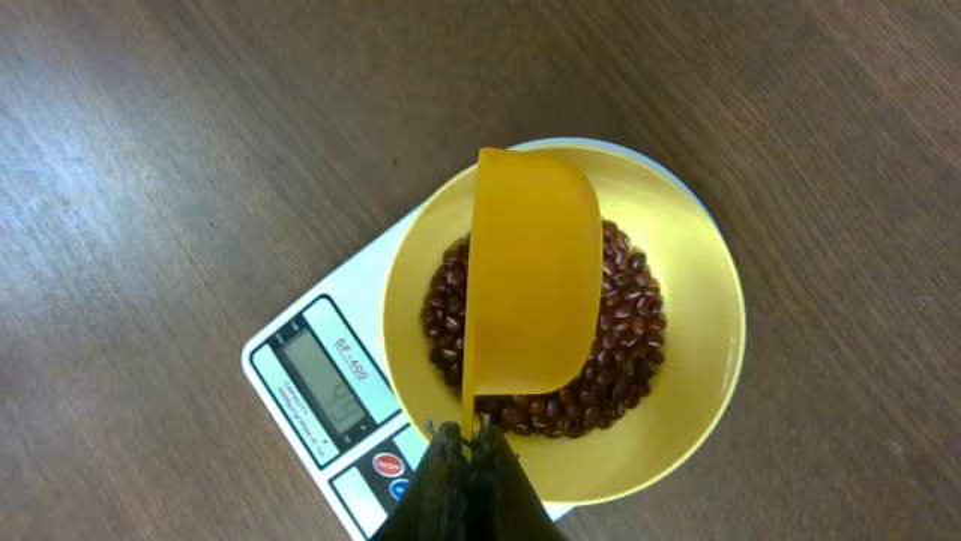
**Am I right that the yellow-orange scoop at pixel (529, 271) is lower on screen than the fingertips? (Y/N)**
N.

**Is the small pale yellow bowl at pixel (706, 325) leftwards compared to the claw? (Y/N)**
N

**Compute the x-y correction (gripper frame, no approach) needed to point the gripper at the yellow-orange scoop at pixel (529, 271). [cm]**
To line the gripper up with the yellow-orange scoop at pixel (529, 271) in its own frame, it should move 1.1 centimetres to the right and 2.8 centimetres up.

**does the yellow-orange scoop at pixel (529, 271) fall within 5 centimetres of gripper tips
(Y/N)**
Y

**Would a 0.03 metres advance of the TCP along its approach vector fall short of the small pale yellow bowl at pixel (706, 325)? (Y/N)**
Y

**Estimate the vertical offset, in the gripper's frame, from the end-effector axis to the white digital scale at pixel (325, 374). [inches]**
The up/down move of the end effector in its own frame that lines it up with the white digital scale at pixel (325, 374) is 2.9 inches down.

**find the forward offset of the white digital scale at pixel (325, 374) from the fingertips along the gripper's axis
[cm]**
The fingertips would come level with the white digital scale at pixel (325, 374) after a forward move of 12.0 centimetres.

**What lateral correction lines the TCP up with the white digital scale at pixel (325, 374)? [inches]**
Centering the tool tip on the white digital scale at pixel (325, 374) calls for a sideways translation of 2.9 inches to the left.

